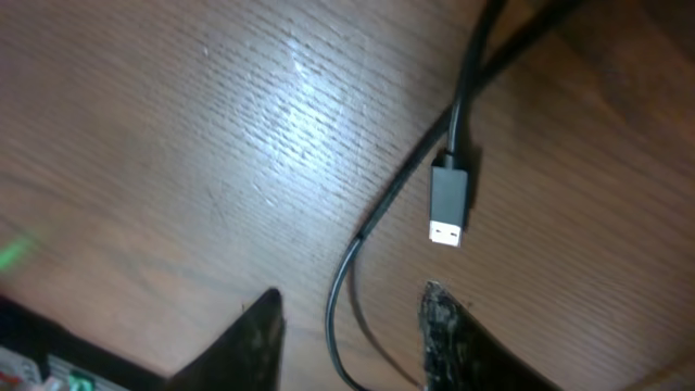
Q1. Along the hand's own axes, what displacement gets it to the plug @ (451,206), in inches? No need to be exact.
A1. 2 to the right, then 0 up, then 2 forward

